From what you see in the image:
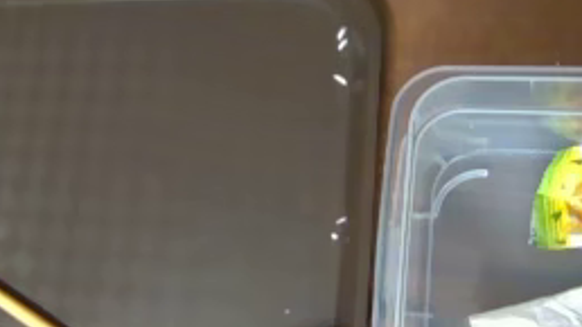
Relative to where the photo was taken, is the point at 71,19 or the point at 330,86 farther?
the point at 71,19

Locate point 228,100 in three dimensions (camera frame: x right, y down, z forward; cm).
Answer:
(-3.4, -3.4, 38.9)

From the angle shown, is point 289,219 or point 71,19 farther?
point 71,19

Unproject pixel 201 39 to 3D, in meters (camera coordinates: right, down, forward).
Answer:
(-0.050, -0.068, 0.399)

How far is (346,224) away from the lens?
367 millimetres

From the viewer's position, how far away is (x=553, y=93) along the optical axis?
1.170ft

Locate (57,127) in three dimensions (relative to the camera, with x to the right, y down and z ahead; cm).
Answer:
(-13.3, -2.1, 40.2)

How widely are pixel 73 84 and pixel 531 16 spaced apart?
0.786 ft

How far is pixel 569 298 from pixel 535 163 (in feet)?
0.205

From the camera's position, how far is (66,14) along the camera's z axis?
415mm

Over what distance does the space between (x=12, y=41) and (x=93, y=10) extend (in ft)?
0.179

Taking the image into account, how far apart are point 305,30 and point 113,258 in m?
0.157

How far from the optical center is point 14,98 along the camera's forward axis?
0.409 metres

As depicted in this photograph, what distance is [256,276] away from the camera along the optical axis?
36.9cm

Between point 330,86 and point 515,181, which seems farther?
point 330,86

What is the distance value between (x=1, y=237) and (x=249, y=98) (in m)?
0.160

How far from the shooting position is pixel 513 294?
0.347 metres

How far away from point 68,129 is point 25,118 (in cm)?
2.9

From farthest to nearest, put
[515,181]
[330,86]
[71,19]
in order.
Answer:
1. [71,19]
2. [330,86]
3. [515,181]

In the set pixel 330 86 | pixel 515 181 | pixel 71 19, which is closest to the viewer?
pixel 515 181

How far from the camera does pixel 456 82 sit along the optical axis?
36.3cm

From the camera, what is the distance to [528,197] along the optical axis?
0.355m

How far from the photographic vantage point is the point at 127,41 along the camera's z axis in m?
0.405
